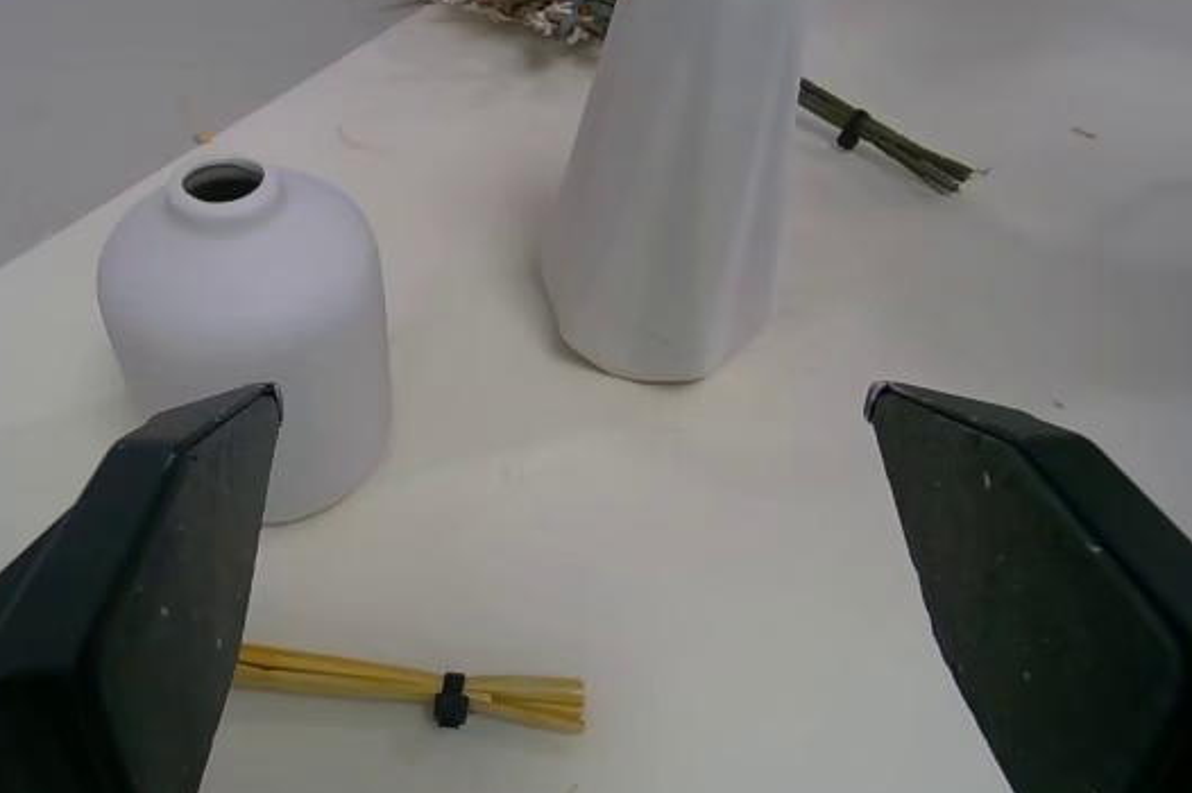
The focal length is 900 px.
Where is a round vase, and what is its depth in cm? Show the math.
Location: (248, 331)
Edge pixels: (120, 367), (386, 313)
Span in the image = √((386 − 120)² + (367 − 313)²) = 271 px
Actual span ≈ 6.6 cm
Distance = focal length × actual span ÷ span in the image = 900 × 6.6 ÷ 271 = 21.9 cm
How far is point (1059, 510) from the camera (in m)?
0.070
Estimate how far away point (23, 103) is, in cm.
40.2
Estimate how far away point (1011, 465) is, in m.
0.076
